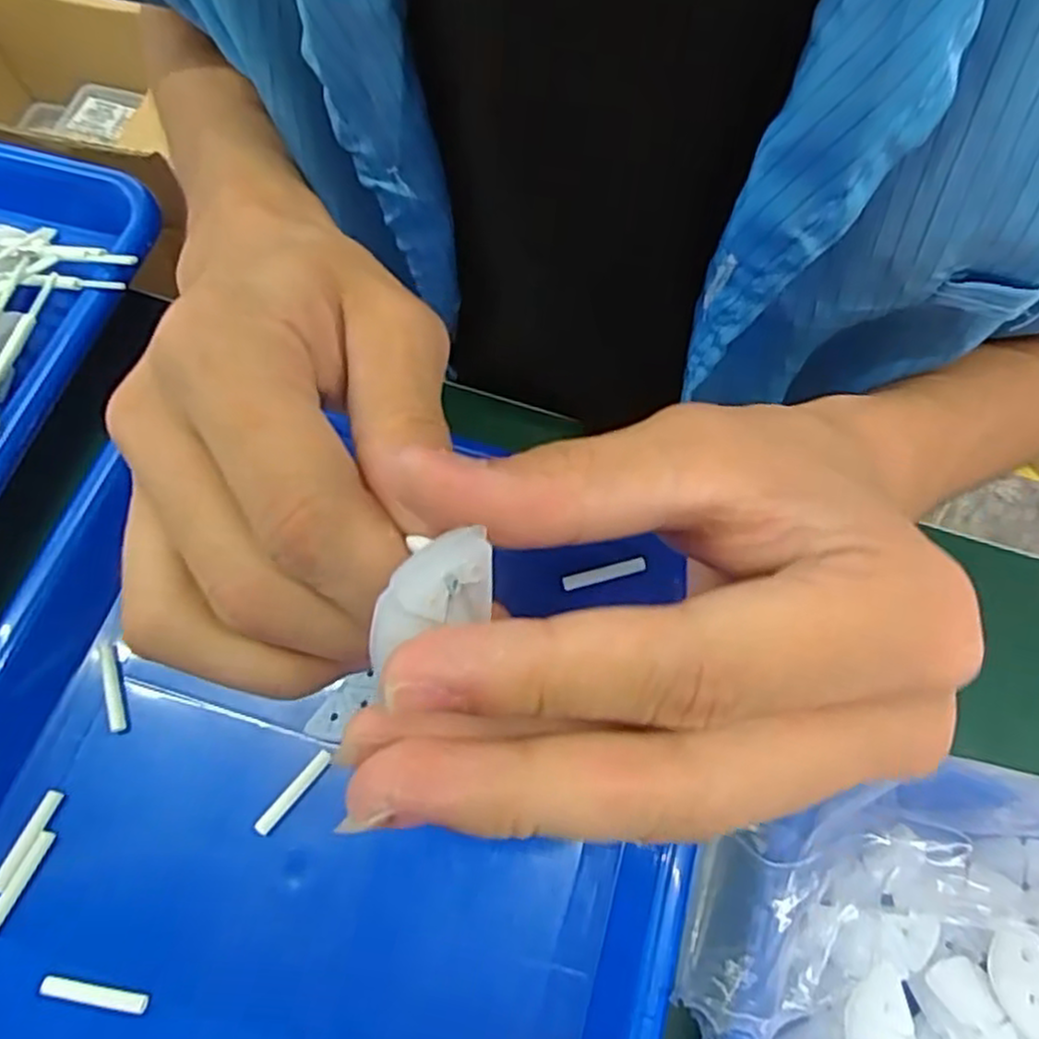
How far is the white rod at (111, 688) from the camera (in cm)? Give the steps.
Opposite edges: (107, 643), (119, 734)
True size ≈ 3.4 cm
Size in the image = √((119 - 107)² + (734 - 643)²) = 92 px
Focal length ≈ 740 px
Depth = focal length · true size / size in the image = 740 · 3.4 / 92 = 27.3 cm
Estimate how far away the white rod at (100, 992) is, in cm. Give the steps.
Opposite edges: (39, 984), (148, 1006)
True size ≈ 3.5 cm
Size in the image = √((148 - 39)² + (1006 - 984)²) = 111 px
Depth = focal length · true size / size in the image = 740 · 3.5 / 111 = 23.3 cm
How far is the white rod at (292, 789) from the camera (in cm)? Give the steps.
Opposite edges: (330, 753), (257, 835)
True size ≈ 3.9 cm
Size in the image = √((330 - 257)² + (835 - 753)²) = 110 px
Depth = focal length · true size / size in the image = 740 · 3.9 / 110 = 26.2 cm
